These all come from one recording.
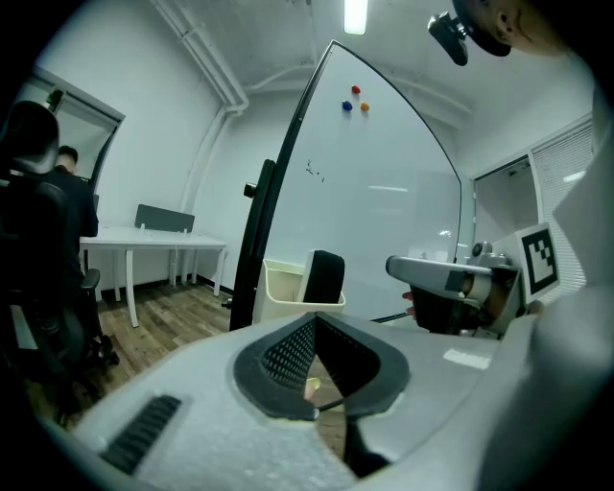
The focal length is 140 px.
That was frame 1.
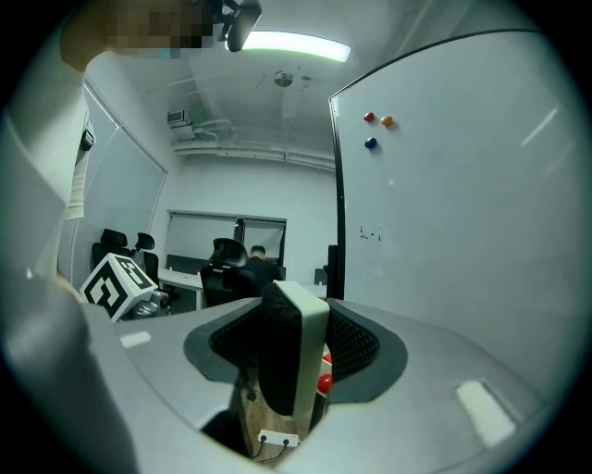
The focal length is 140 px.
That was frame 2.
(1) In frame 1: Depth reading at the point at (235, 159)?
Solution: About 1.855 m.
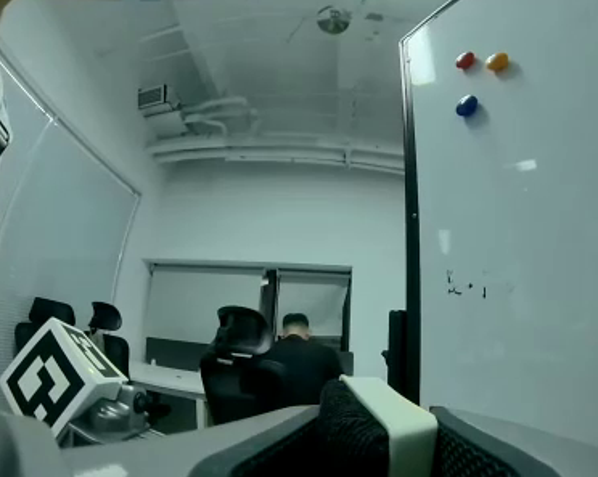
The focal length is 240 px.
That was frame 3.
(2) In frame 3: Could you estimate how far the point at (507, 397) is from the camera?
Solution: I'd estimate 0.112 m.
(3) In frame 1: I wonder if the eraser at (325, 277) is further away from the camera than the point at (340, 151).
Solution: No
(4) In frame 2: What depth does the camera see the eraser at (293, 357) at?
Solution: It's 0.077 m away.
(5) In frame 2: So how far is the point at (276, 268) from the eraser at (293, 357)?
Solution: Straight line: 1.412 m.
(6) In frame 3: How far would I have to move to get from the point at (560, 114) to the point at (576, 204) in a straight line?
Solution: roughly 0.095 m
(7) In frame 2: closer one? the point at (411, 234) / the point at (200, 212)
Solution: The point at (411, 234) is in front.
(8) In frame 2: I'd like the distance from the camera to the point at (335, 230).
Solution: I'd say 2.403 m.
